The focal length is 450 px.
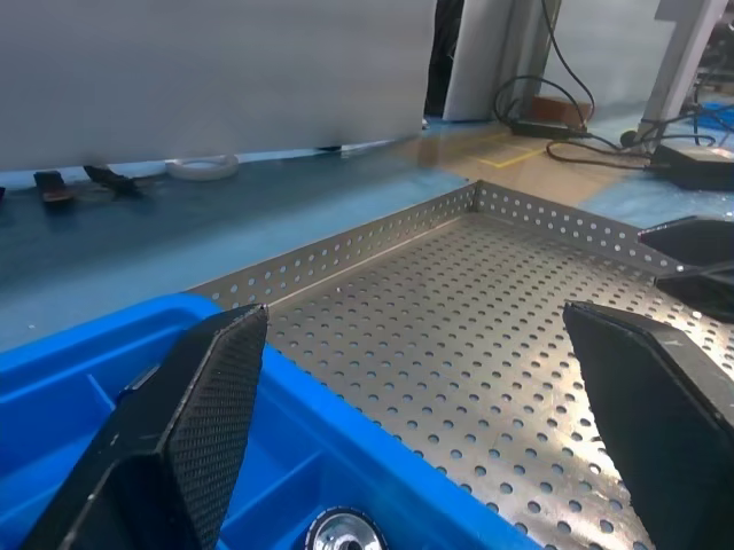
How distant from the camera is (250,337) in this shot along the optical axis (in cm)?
9.5

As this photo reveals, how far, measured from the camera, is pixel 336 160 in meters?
0.71

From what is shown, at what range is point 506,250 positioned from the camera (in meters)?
0.47

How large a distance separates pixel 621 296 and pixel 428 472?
32.3cm

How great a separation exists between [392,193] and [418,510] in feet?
1.59

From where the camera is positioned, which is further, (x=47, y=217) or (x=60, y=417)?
(x=47, y=217)

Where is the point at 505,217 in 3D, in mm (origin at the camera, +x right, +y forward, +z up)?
(166, 546, 70)

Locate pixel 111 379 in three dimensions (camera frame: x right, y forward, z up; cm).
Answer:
(-12.7, 21.9, -5.2)

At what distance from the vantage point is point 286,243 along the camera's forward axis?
451 mm

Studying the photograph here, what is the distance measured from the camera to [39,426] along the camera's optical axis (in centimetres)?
20.0

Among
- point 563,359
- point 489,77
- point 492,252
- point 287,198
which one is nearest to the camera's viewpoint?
point 563,359

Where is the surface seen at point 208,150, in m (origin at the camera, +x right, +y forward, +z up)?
(-0.221, 0.615, 0.171)

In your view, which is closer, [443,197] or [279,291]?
[279,291]

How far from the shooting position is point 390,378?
288 mm

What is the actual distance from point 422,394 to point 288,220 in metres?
0.29

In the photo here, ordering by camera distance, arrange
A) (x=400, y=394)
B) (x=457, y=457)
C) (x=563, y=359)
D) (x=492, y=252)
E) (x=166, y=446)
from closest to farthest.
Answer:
1. (x=166, y=446)
2. (x=457, y=457)
3. (x=400, y=394)
4. (x=563, y=359)
5. (x=492, y=252)

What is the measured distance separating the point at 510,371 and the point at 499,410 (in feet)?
0.13

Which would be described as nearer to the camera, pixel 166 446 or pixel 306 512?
pixel 166 446

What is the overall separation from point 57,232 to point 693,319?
1.951ft

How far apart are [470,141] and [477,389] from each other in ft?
2.30

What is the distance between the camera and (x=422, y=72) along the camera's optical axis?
0.82 metres

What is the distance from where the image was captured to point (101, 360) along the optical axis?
8.57 inches

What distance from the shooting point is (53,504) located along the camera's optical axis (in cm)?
5.7
